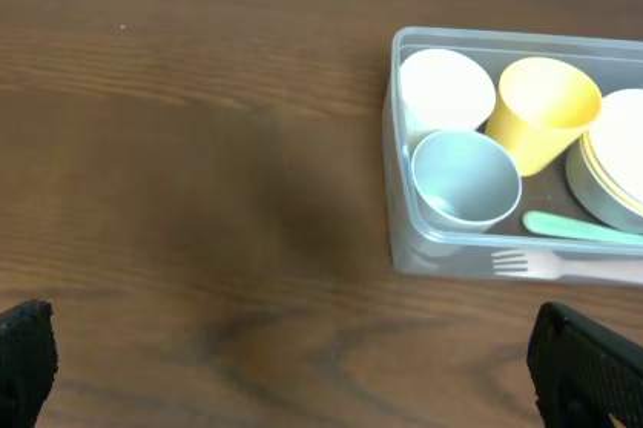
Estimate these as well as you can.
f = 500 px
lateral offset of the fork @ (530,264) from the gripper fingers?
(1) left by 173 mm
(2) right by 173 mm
2

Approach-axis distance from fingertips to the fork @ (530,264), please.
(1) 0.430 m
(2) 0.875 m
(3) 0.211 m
3

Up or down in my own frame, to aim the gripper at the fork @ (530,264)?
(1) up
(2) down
2

